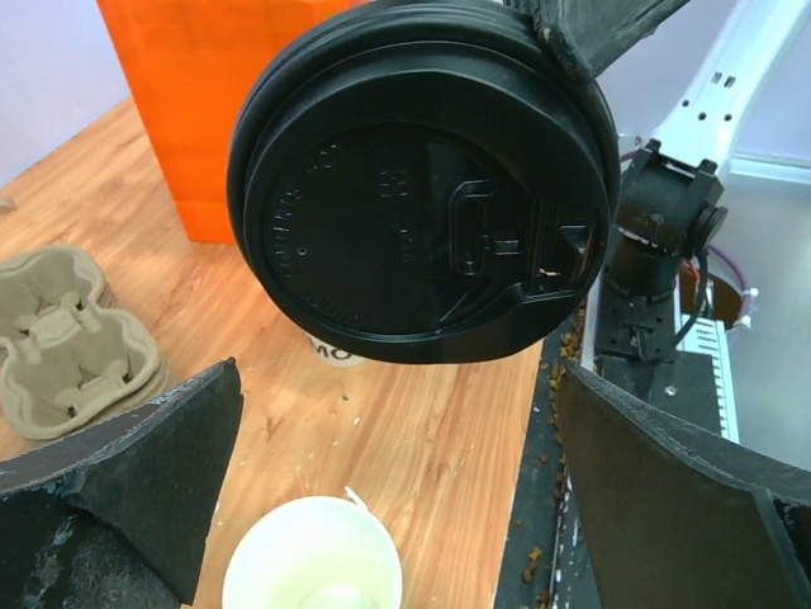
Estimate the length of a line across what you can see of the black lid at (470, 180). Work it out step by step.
True size ≈ 8.0 cm
Opposite edges: (229, 184), (617, 179)
Size in the image = √((617 - 229)² + (184 - 179)²) = 388 px
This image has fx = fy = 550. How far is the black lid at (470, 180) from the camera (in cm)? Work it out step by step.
Depth = focal length · true size / size in the image = 550 · 8.0 / 388 = 11.3 cm
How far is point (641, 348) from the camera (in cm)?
50.0
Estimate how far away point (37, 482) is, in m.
0.07
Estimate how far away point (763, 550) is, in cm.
6.5
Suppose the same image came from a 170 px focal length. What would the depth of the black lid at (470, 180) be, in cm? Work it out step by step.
Depth = focal length · true size / size in the image = 170 · 8.0 / 388 = 3.5 cm
